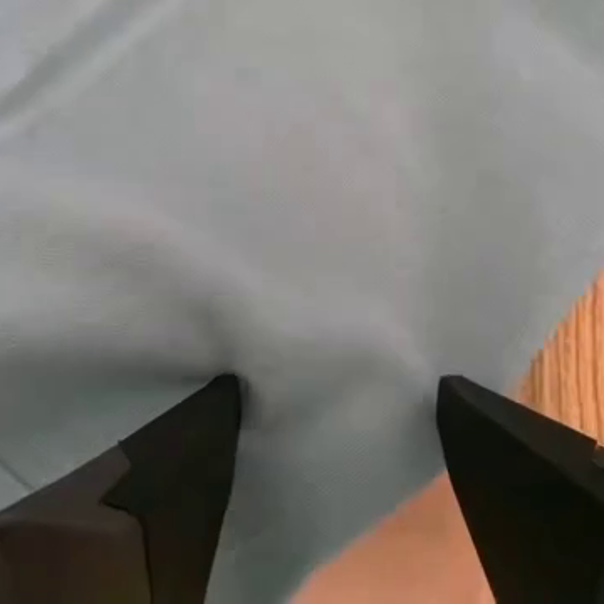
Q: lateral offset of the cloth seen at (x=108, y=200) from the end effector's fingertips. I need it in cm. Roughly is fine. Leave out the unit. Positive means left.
5

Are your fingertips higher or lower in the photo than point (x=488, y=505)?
higher

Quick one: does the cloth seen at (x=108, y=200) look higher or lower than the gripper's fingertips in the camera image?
higher

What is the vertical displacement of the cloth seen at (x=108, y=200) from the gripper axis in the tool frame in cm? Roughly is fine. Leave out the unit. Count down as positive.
-4

